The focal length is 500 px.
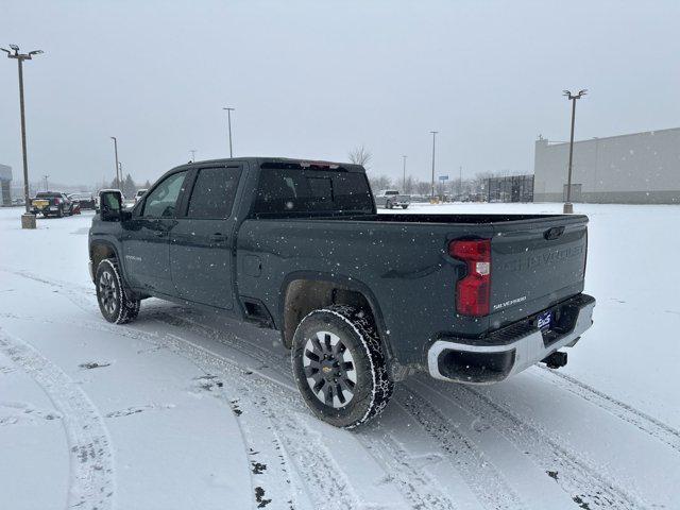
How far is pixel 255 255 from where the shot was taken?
13.1 feet

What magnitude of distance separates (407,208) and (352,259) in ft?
121

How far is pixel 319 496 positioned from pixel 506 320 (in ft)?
4.86

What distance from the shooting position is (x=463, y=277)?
2824 mm

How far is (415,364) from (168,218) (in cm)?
312

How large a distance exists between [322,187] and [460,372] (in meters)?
2.51

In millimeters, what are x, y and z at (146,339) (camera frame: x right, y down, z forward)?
(-2120, 923, 5461)

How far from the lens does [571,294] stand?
3.87 meters

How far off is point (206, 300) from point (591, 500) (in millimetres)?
3338

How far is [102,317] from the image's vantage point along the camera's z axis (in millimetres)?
6461

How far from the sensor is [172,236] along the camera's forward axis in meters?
4.93

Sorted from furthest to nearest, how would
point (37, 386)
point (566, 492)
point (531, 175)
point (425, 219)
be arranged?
point (531, 175), point (425, 219), point (37, 386), point (566, 492)

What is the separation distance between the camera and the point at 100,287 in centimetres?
625

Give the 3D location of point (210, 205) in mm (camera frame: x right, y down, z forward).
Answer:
(-1193, -457, 4617)

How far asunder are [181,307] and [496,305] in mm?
5101

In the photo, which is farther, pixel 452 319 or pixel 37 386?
pixel 37 386

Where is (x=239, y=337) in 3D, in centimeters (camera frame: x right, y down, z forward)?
(-111, 91, 551)

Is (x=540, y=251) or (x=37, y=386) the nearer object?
(x=540, y=251)

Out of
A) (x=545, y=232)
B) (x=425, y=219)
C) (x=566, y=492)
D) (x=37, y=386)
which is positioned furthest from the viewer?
(x=425, y=219)

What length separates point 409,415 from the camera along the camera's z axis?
12.1 ft

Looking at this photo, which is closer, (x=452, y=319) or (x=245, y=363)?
(x=452, y=319)

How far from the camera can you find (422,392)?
4102 millimetres

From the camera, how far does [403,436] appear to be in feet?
11.2
